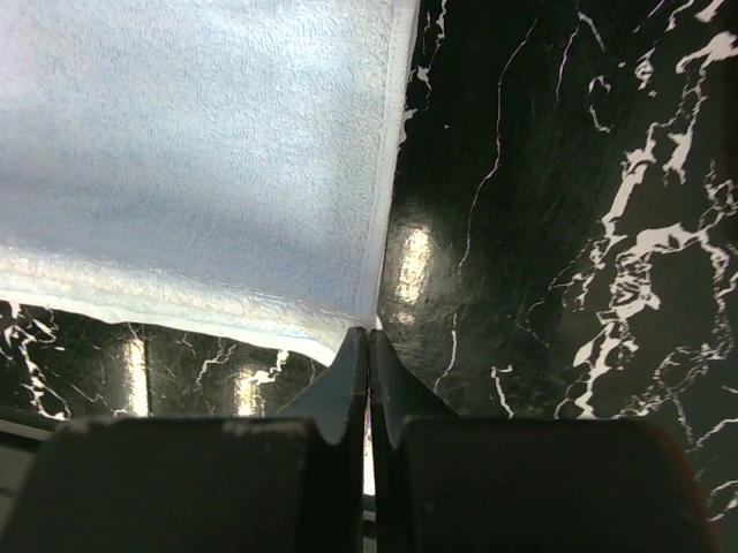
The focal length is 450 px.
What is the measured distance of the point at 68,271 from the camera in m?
0.255

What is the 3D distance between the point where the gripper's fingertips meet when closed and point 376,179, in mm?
94

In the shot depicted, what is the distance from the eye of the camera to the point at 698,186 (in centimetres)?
19.5

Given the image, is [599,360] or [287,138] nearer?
[287,138]

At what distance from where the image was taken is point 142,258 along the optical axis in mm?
245

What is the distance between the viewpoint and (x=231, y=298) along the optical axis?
24.7 centimetres

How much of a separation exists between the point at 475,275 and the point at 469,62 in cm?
9.7

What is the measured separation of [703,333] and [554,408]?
0.083m

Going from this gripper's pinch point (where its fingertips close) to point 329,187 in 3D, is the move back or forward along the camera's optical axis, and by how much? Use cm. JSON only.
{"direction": "forward", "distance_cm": 6.9}

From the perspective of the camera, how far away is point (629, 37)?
0.577 ft

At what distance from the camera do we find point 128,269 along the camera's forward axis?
0.248 m

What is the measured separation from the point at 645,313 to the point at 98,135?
28.8 cm

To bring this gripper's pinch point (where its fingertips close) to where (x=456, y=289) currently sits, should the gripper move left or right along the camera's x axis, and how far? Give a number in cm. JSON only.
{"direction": "right", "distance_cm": 4.4}

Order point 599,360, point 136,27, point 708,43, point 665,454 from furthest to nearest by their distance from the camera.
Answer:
1. point 599,360
2. point 136,27
3. point 708,43
4. point 665,454

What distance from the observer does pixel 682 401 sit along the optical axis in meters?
0.239

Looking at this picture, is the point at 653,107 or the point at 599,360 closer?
the point at 653,107

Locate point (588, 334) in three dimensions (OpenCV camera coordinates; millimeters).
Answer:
(111, 27, 231)

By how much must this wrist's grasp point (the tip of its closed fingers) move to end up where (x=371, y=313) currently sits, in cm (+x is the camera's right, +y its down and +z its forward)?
(0.1, -0.2, 9.4)

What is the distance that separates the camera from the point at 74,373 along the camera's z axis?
29.5 cm

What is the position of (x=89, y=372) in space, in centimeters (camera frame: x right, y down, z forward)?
(-18.6, 6.0, 29.2)

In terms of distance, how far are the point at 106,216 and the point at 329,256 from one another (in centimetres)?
12.3

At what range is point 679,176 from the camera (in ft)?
0.637

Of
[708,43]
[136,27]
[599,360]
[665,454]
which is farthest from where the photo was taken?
[599,360]

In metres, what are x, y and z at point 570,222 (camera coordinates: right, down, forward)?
(0.091, -0.027, 0.209)

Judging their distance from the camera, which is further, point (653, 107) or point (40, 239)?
point (40, 239)

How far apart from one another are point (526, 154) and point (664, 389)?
149mm

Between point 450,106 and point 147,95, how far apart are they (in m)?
0.143
